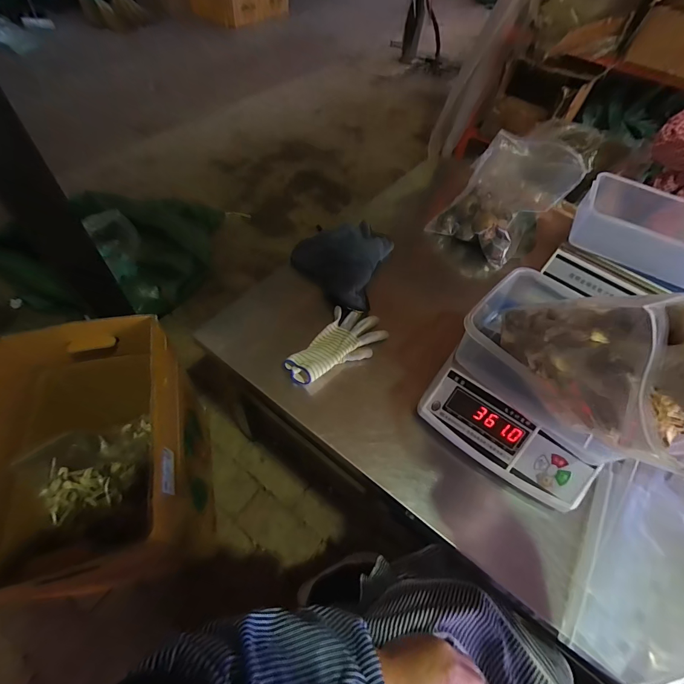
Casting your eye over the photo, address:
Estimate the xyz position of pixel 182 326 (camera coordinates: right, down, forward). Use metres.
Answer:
(-0.659, -0.064, 1.451)

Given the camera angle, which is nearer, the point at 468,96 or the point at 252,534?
the point at 252,534

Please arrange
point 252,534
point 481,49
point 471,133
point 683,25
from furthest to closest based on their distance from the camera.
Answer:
point 471,133 → point 481,49 → point 683,25 → point 252,534

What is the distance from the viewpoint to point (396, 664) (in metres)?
0.434

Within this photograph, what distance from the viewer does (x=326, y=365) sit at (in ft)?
2.069

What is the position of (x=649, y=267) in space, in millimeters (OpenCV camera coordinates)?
(644, -155, 735)

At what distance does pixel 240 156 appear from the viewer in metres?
1.984

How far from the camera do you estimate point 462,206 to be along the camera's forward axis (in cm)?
87.6

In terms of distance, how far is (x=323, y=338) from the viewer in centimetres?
68.5

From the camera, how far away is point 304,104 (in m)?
2.413

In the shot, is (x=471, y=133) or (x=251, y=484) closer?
(x=251, y=484)

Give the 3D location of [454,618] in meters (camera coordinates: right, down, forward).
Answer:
(0.164, 0.403, 0.512)

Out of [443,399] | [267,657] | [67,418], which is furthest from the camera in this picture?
[67,418]

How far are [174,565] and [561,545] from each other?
72.6 cm

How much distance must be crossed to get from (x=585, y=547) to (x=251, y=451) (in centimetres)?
89.2

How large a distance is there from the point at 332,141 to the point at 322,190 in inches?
22.76

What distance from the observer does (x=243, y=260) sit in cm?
153.2

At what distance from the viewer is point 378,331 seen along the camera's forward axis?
0.705 meters

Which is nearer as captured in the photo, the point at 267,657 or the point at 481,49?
the point at 267,657

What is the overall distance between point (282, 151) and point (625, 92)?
5.971ft

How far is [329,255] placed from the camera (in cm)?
73.6

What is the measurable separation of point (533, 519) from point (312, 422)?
1.246 ft

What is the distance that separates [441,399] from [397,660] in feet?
1.157
